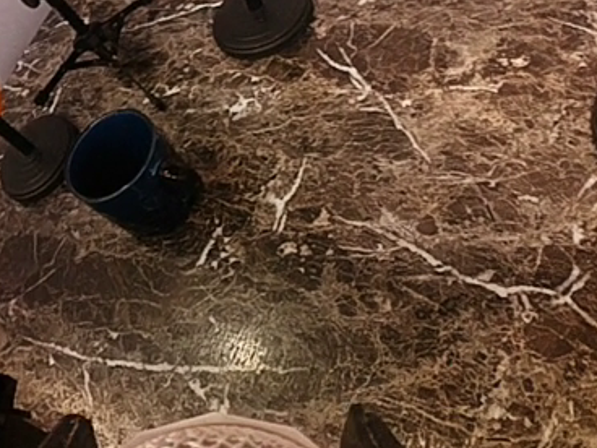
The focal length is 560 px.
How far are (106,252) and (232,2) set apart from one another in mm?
300

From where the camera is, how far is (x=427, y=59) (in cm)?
47.9

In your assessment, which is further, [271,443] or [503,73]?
[503,73]

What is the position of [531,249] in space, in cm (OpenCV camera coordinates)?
(16.9, 2.1, 38.2)

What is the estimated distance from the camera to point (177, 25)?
0.610 metres

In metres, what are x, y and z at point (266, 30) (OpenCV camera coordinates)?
(-0.029, -0.194, 0.535)

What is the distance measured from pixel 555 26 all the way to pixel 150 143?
37.9 cm

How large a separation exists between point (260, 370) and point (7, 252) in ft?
1.051

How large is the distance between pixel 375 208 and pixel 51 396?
32.4 centimetres

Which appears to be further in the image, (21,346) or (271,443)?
(21,346)

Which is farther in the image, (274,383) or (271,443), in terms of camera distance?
(274,383)

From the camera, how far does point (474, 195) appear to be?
41.4 cm

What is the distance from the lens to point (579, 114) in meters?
0.410

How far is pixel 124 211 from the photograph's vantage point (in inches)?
16.99

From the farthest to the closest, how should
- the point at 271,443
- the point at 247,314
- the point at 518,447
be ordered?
the point at 247,314 → the point at 518,447 → the point at 271,443

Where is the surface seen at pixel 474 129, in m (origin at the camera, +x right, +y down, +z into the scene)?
(0.145, -0.074, 0.436)

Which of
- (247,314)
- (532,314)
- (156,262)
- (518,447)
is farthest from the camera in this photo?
(156,262)

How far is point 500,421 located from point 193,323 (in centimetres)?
24.6

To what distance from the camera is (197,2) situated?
617 mm

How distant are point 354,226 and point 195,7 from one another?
1.163 ft

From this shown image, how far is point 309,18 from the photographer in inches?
21.21

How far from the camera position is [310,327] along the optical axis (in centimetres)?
41.0

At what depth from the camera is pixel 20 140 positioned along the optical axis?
1.796 feet
